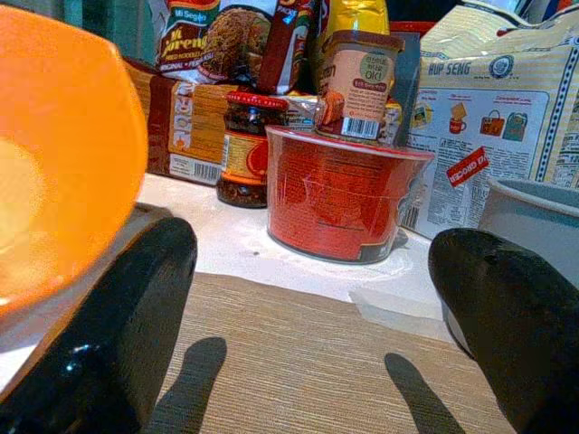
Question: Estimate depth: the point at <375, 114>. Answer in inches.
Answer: 11.0 in

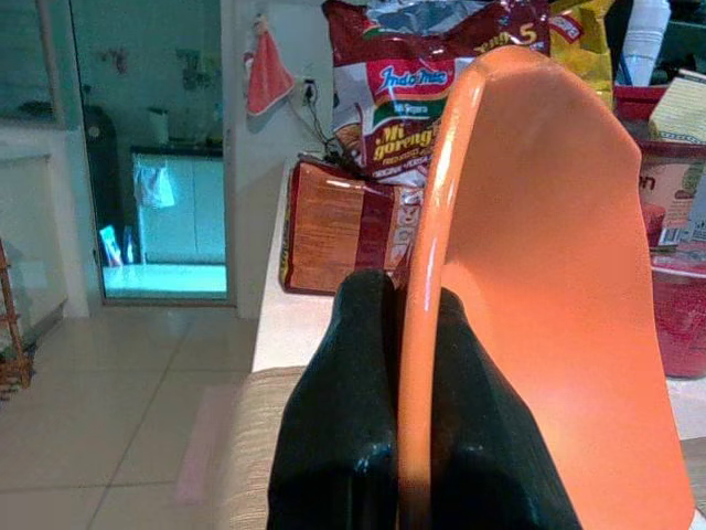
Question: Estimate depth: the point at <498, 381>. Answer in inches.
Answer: 2.5 in

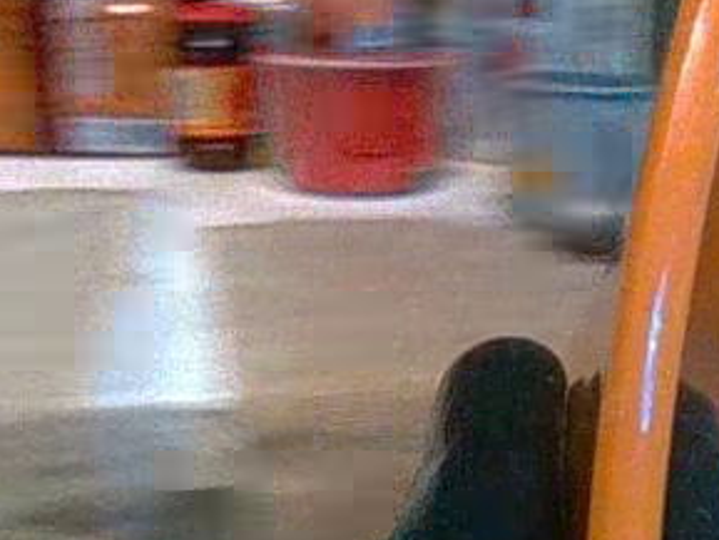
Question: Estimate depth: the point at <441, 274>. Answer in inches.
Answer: 18.2 in

